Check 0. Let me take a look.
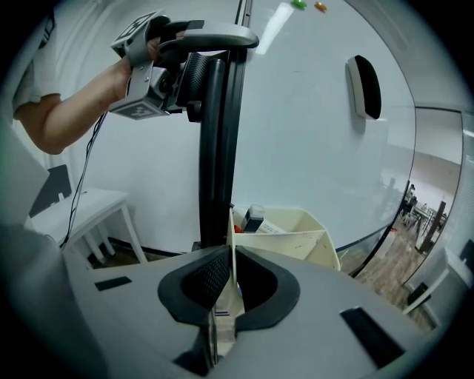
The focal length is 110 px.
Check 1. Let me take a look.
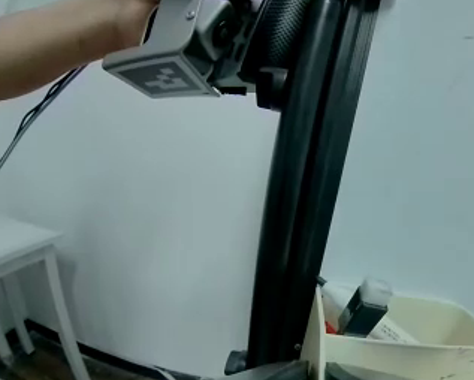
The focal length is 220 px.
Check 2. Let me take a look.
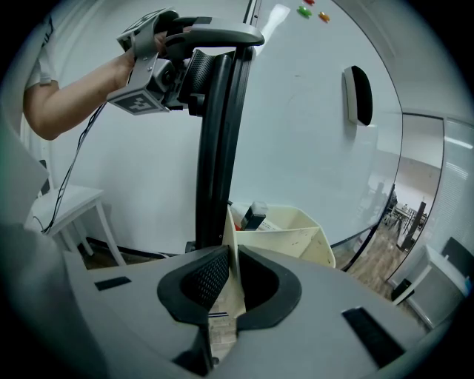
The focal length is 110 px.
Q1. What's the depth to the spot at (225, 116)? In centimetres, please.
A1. 10.6

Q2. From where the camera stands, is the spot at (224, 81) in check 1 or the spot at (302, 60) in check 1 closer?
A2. spot at (302, 60) in check 1

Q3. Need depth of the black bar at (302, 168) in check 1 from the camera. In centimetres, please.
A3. 11.7

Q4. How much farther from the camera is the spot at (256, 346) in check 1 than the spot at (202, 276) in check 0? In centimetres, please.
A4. 5.3

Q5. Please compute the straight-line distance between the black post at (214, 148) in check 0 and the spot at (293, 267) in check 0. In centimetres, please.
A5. 12.0

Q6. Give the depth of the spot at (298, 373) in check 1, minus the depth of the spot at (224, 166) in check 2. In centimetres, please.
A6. -3.8

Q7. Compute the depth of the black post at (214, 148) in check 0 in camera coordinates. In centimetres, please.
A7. 10.8

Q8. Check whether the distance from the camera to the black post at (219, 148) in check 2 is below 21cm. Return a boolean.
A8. True

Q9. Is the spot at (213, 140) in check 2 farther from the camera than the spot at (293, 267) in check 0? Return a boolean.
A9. True

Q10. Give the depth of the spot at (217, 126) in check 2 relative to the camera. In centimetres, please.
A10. 10.8

